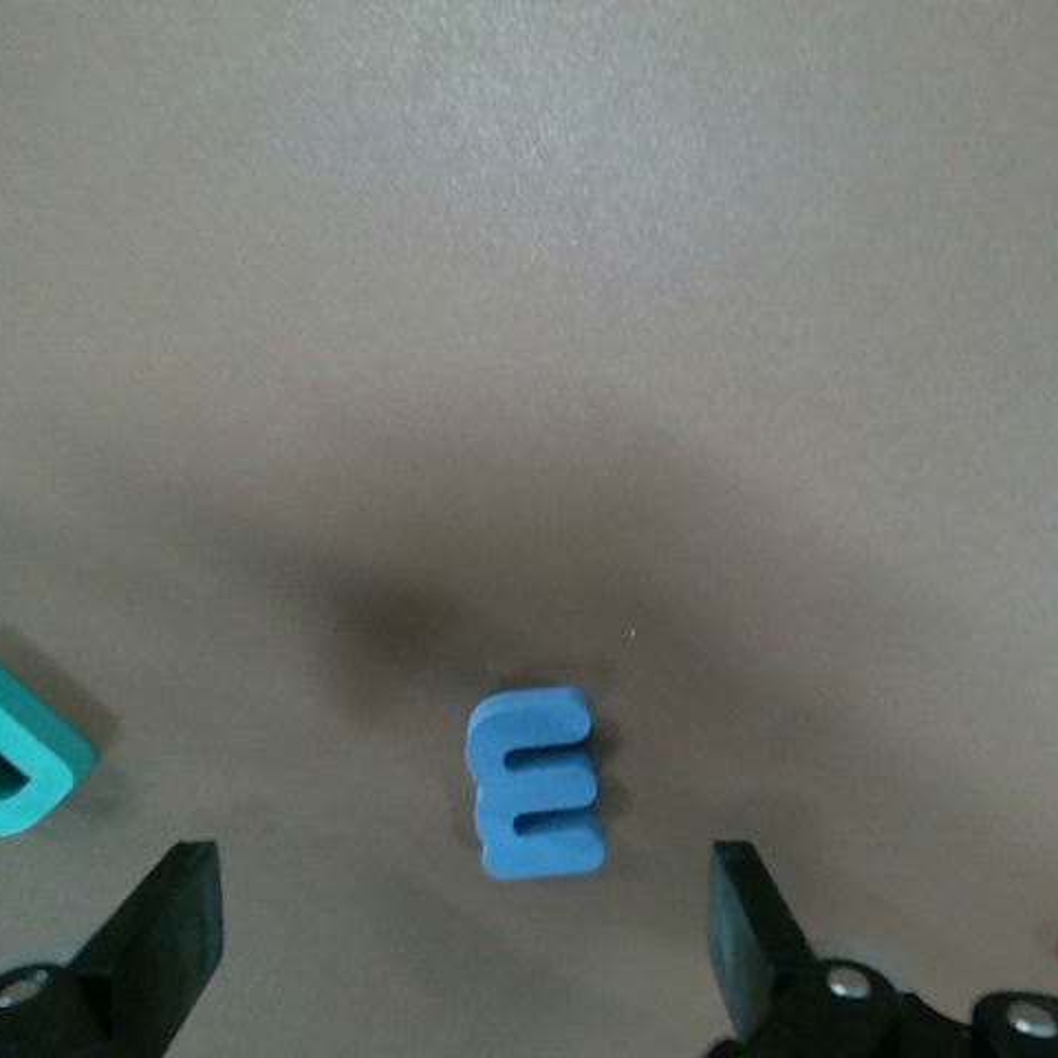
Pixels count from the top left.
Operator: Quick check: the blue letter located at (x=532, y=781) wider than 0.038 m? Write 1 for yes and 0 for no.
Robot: 0
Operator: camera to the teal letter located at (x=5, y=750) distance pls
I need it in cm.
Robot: 16.2 cm or so.
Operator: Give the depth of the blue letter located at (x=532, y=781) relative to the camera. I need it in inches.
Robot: Somewhere near 6.5 in.
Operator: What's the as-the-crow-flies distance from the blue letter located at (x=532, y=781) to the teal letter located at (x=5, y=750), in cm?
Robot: The distance is about 10.1 cm.
